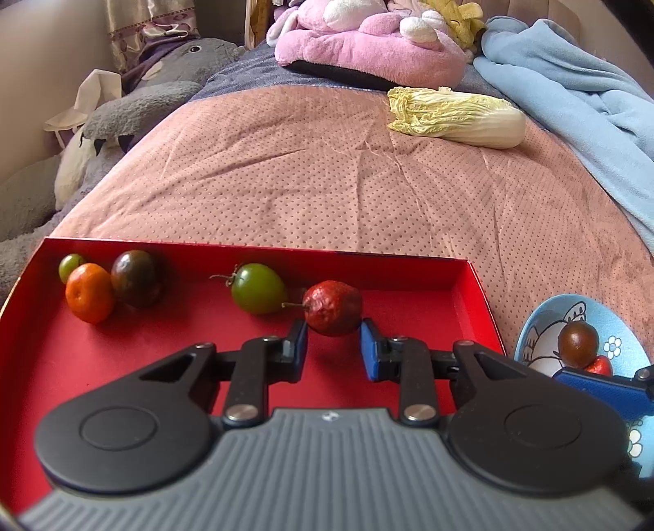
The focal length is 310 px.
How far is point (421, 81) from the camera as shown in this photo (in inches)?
16.77

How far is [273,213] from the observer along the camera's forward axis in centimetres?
25.6

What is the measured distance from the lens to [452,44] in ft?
1.44

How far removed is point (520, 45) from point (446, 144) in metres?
0.64

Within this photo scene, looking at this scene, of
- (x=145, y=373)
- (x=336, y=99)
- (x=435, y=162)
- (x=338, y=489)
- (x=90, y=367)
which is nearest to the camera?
(x=338, y=489)

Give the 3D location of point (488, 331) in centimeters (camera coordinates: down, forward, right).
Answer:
(5.0, 16.9, 9.8)

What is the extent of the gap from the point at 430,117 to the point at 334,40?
23.6 centimetres

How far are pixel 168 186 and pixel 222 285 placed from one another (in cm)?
13.0

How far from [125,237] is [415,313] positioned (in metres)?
0.24

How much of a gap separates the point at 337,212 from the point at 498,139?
0.28m

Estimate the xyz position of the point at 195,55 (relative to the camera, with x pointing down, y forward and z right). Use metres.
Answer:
(-0.745, 0.888, -0.521)

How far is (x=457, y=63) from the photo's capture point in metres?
0.43

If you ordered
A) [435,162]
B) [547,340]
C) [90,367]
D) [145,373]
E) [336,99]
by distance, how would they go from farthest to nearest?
[336,99] → [435,162] → [547,340] → [90,367] → [145,373]

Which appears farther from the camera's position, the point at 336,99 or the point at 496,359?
the point at 336,99

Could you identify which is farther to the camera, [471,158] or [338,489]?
[471,158]

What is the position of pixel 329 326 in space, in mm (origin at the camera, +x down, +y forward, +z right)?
(37, 147, -2)

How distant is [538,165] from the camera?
35.6 centimetres

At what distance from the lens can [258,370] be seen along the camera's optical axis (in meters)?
0.08

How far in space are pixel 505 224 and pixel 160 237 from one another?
1.075 ft

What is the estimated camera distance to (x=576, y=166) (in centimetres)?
37.5

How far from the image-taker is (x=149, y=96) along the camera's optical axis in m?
0.61

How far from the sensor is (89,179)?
544 millimetres

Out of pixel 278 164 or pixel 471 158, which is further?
pixel 471 158
